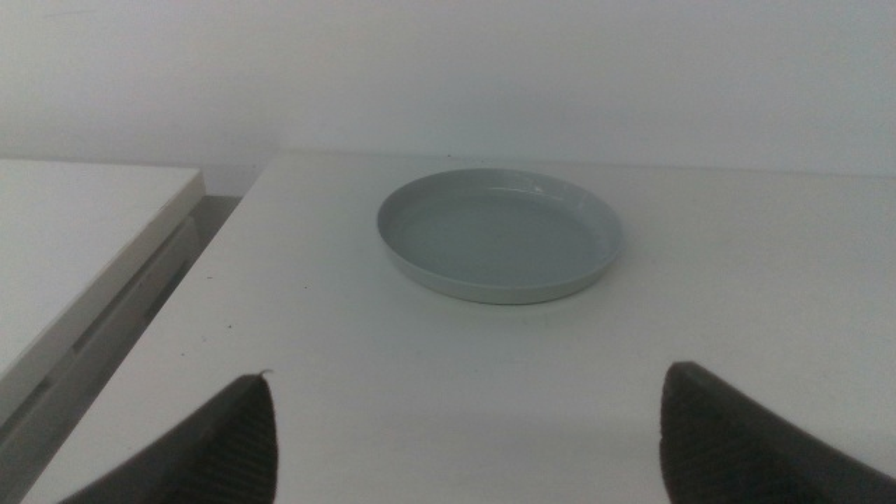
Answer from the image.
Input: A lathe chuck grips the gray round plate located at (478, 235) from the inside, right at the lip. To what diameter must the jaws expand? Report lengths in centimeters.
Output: 17.3 cm
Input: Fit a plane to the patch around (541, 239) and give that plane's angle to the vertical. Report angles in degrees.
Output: 89 degrees
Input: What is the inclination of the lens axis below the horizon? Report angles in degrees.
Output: 32 degrees
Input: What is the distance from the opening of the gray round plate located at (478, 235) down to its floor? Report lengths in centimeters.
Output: 1.8 cm
